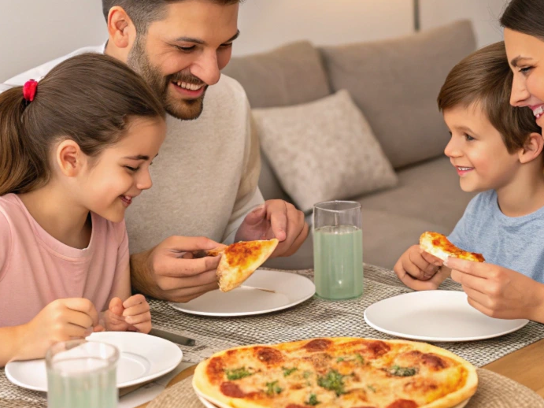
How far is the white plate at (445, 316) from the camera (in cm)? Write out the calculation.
Edge pixels: (364, 320), (527, 320)
True span across the line of sight ≈ 26.7 cm
Apparent span = 527 - 364 = 163 px
Focal length ≈ 1070 px
Depth = focal length × true span / apparent span = 1070 × 26.7 / 163 = 175.3 cm
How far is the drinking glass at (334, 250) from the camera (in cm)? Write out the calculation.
Edge pixels: (337, 200), (338, 299)
True span across the line of sight ≈ 17.9 cm
Apparent span = √((338 - 337)² + (299 - 200)²) = 99 px
Depth = focal length × true span / apparent span = 1070 × 17.9 / 99 = 193.5 cm
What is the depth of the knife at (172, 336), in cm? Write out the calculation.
Edge pixels: (150, 330), (195, 344)
True span across the line of sight ≈ 7.4 cm
Apparent span = √((195 - 150)² + (344 - 330)²) = 47 px
Depth = focal length × true span / apparent span = 1070 × 7.4 / 47 = 168.5 cm
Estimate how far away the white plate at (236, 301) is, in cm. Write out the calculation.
Edge pixels: (175, 309), (312, 281)
True span across the line of sight ≈ 24.8 cm
Apparent span = √((312 - 175)² + (309 - 281)²) = 140 px
Depth = focal length × true span / apparent span = 1070 × 24.8 / 140 = 189.5 cm
